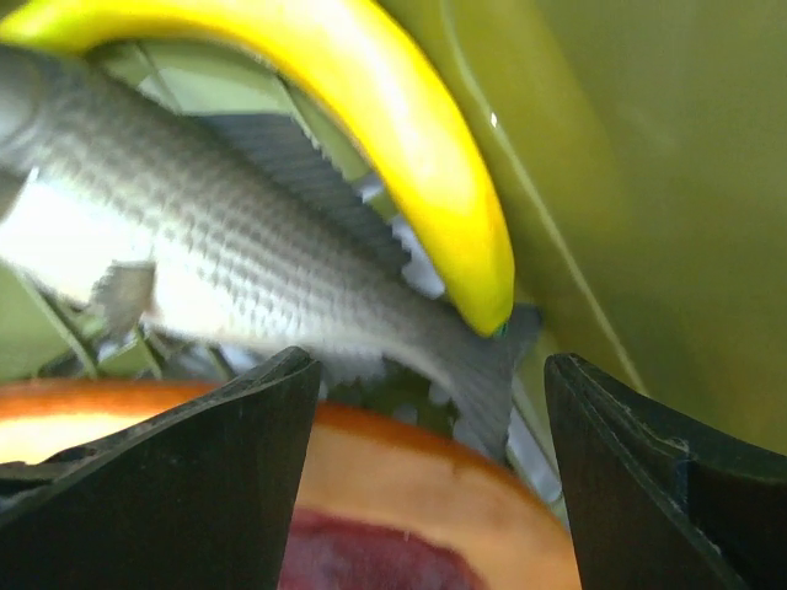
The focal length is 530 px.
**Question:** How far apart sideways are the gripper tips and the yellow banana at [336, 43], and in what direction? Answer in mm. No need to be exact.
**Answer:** I'd say 24mm left.

